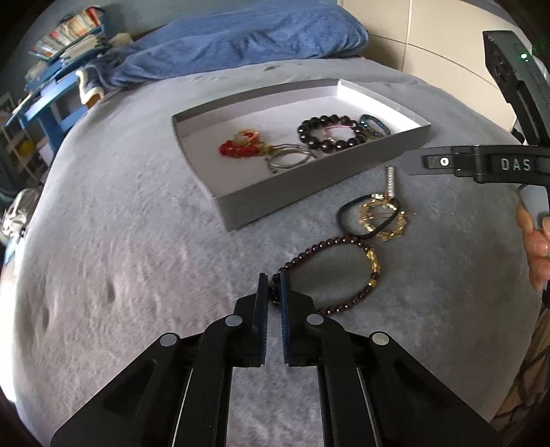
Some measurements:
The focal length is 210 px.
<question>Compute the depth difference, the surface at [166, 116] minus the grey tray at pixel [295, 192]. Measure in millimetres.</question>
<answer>168</answer>
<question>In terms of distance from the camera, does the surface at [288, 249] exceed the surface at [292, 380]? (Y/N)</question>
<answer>Y.</answer>
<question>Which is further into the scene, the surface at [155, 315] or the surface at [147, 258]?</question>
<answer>surface at [147, 258]</answer>
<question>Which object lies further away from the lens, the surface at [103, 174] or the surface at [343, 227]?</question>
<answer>surface at [103, 174]</answer>
